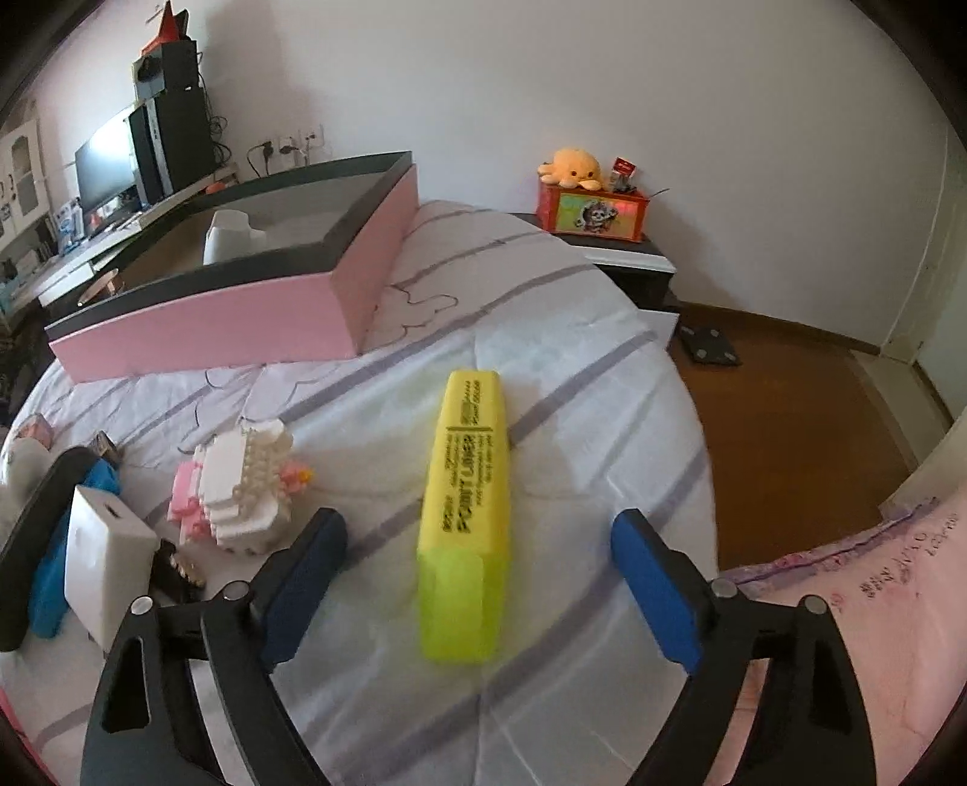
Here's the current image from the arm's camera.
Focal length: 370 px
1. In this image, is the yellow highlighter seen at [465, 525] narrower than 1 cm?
No.
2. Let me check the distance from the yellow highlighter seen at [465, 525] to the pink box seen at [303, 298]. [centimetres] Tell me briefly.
My estimate is 11.4 cm.
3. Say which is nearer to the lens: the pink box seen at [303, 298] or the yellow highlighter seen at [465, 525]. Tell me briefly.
The yellow highlighter is closest.
